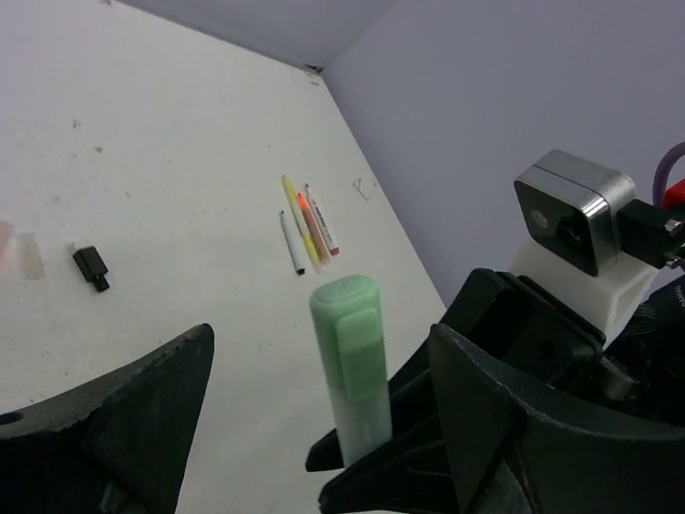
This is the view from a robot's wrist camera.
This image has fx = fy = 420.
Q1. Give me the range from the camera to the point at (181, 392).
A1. Somewhere near 11.5 centimeters.

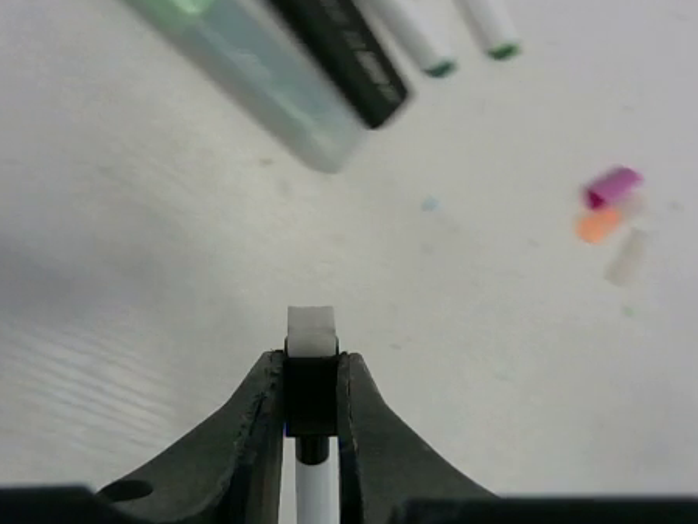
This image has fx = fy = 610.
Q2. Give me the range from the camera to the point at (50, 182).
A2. Somewhere near 19.0 centimeters.

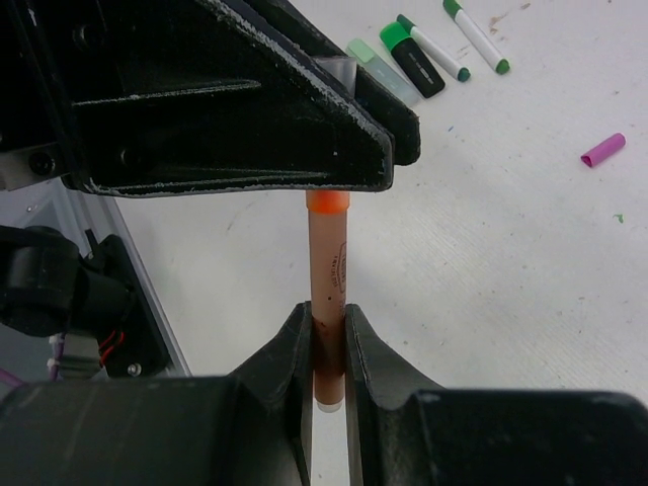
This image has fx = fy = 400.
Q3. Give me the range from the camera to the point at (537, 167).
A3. Somewhere near 33.3 centimeters.

